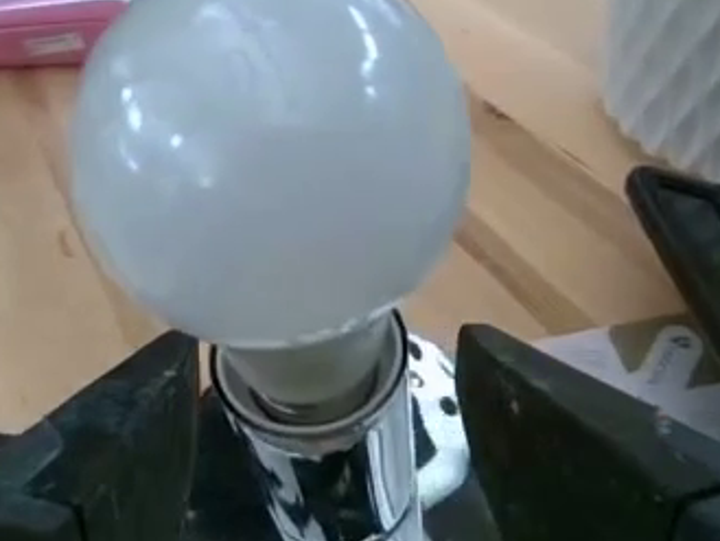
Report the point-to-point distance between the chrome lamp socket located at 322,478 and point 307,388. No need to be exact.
1 inch
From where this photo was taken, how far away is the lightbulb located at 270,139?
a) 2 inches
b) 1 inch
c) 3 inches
c)
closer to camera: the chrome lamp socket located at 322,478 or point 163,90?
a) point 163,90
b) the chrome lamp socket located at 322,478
a)
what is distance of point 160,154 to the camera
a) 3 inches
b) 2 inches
a)
